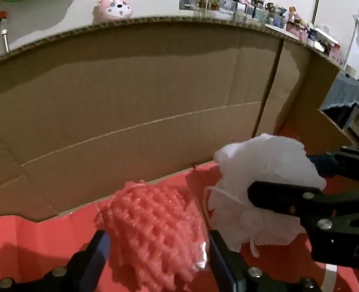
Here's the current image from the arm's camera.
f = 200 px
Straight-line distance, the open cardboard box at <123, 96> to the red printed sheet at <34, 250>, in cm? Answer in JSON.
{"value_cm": 13.7}
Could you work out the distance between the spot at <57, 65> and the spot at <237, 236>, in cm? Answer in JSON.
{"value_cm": 16.2}
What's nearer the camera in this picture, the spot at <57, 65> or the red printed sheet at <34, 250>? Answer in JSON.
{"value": "spot at <57, 65>"}
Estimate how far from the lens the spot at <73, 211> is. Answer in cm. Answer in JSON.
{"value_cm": 14.6}
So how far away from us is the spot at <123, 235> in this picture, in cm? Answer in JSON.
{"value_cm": 10.0}
